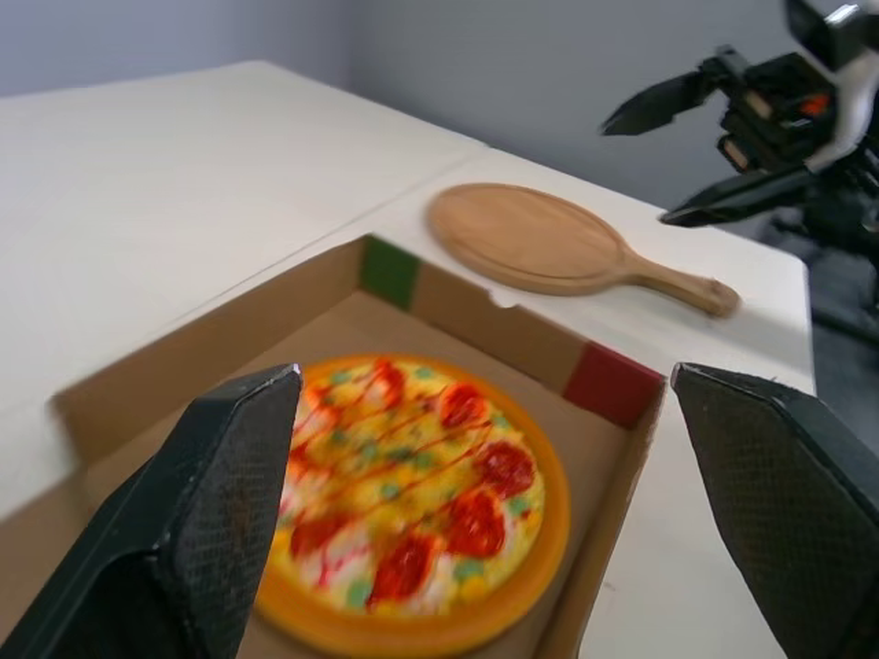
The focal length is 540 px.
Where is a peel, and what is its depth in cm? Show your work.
Position in the image: (537, 242)
Endpoints: (426, 211), (741, 300)
Apparent size = sqrt((741 - 426)^2 + (300 - 211)^2) = 327 px
Physical size ≈ 28.9 cm
Distance from the camera = focal length * physical size / apparent size = 540 * 28.9 / 327 = 47.7 cm
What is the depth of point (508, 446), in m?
0.276
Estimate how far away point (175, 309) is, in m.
0.333
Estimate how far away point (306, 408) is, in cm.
27.2
